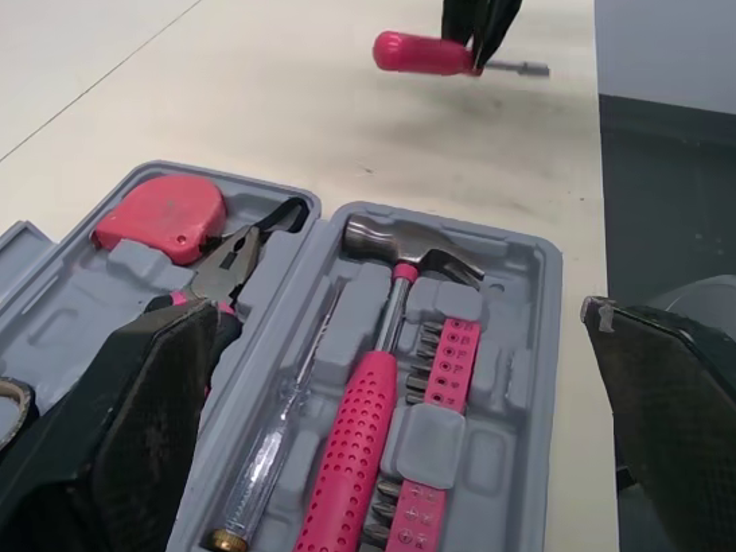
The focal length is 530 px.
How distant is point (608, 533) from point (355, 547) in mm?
93

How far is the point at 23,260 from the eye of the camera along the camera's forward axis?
0.848 feet

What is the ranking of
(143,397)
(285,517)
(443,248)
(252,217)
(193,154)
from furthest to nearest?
1. (193,154)
2. (252,217)
3. (443,248)
4. (285,517)
5. (143,397)

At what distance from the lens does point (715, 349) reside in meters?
0.072

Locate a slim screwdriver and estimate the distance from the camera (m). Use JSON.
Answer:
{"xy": [277, 442], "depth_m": 0.209}

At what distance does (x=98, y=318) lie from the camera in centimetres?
25.4

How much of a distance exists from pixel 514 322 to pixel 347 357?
8.0 centimetres

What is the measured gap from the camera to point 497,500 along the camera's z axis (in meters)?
0.200

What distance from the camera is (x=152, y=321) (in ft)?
0.268

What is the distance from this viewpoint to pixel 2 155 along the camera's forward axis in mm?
360

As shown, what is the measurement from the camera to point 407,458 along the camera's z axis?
0.198 meters

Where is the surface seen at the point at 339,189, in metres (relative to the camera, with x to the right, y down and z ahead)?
(-0.017, -0.054, 0.330)

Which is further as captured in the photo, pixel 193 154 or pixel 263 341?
pixel 193 154

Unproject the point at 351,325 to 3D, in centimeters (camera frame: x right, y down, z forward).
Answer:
(-0.7, 2.2, 24.0)

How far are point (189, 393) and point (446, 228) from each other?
0.209 m

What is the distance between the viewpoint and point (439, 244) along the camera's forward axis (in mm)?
270

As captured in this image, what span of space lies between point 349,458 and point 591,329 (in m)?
0.124

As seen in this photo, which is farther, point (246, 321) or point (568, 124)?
point (568, 124)
